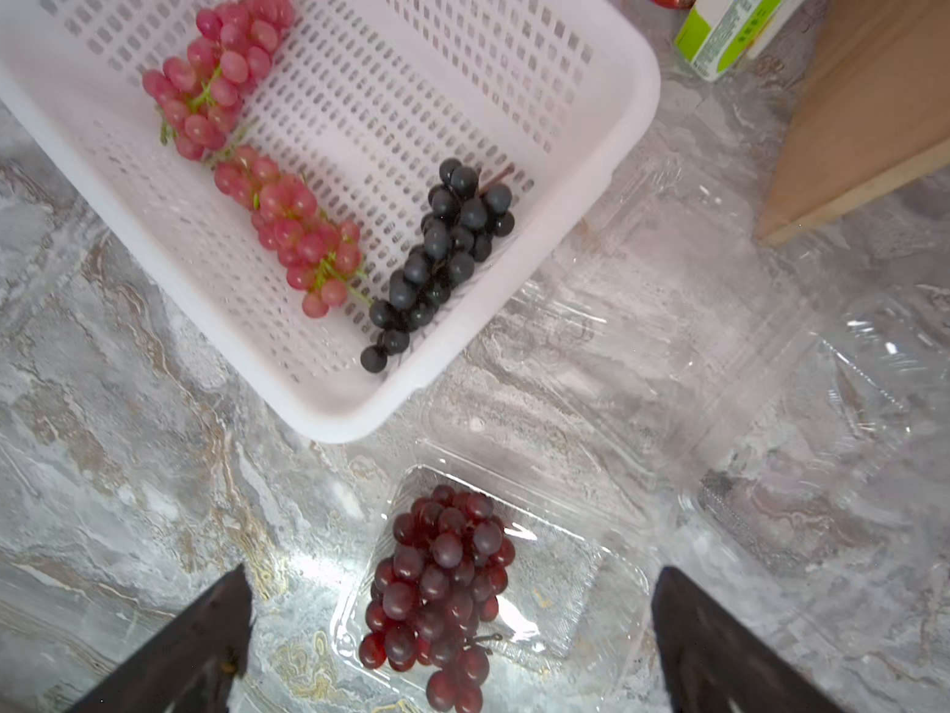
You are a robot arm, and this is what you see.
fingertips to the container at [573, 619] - 10 inches.
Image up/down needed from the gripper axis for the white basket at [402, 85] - Up.
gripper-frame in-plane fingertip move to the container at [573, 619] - Right by 4 inches, then down by 8 inches.
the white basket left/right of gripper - Left.
